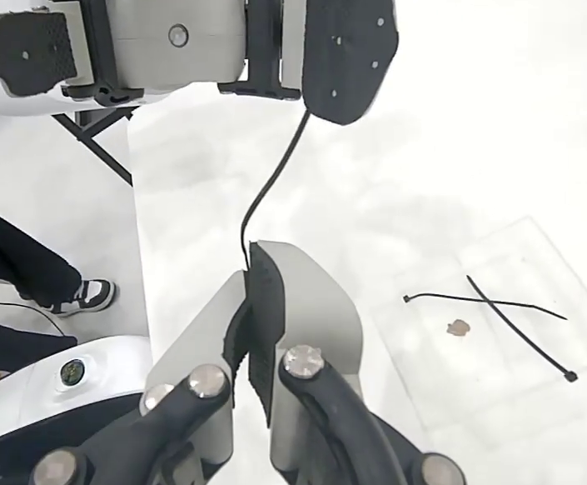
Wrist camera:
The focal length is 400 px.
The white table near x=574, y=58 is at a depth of 13.9 in.
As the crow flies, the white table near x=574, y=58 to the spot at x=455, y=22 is 4.6 in.
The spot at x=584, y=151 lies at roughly 12.4 in from the camera.
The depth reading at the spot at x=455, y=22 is 16.4 in.
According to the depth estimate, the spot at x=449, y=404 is 10.3 in from the camera.
